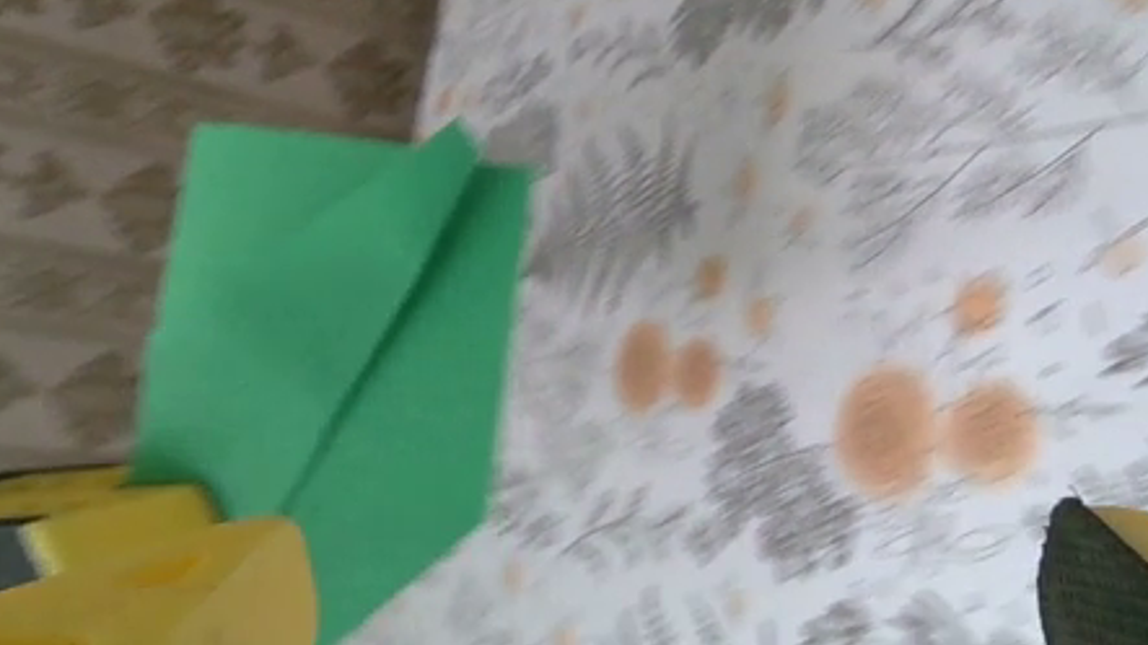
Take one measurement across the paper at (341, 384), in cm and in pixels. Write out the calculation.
Physical span ≈ 9.1 cm
Edges: (146, 357), (498, 406)
Span in the image = √((498 − 146)² + (406 − 357)²) = 355 px
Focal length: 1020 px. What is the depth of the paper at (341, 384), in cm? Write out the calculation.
Distance from the camera = focal length × physical span ÷ span in the image = 1020 × 9.1 ÷ 355 = 26.1 cm
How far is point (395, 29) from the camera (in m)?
0.872
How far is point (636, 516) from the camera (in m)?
0.429
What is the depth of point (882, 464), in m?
0.326
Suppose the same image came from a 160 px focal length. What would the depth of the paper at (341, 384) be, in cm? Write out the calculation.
Distance from the camera = focal length × physical span ÷ span in the image = 160 × 9.1 ÷ 355 = 4.1 cm
